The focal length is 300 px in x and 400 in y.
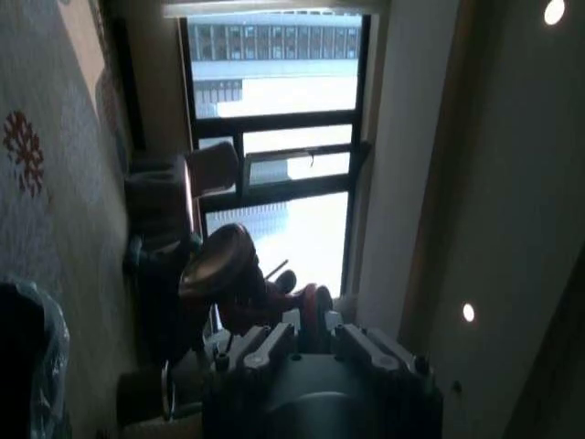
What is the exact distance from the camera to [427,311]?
2667mm

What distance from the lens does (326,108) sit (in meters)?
3.09

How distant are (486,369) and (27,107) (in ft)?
9.03

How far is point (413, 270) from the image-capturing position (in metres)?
2.54

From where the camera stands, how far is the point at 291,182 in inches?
126.33

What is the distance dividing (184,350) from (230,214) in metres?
1.14

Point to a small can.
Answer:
[220,259]

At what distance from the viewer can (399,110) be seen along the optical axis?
2.54 metres

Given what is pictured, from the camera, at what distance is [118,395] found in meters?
1.51

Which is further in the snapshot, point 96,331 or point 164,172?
point 164,172

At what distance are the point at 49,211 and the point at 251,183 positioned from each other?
2.07 m

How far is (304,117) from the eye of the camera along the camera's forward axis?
9.984ft

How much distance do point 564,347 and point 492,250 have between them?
1.788 ft

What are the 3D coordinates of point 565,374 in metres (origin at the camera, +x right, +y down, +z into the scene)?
(1.597, 0.678, 1.745)

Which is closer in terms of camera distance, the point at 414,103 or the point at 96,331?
the point at 96,331

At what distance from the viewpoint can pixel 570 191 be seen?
1.54 m

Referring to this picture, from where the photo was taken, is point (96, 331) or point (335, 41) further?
point (335, 41)

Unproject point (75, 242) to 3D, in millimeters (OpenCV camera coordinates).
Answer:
(-921, 65, 1235)
